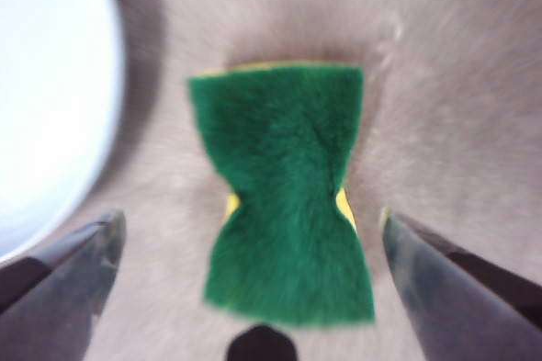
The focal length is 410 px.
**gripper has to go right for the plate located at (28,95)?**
No

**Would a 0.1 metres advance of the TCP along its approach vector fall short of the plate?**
No

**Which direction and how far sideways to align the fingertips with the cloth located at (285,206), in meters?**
0.012 right

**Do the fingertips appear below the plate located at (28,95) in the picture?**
Yes

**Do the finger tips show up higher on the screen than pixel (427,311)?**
Yes

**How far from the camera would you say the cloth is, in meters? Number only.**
0.157

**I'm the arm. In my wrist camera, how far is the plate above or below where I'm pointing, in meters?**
0.018 up

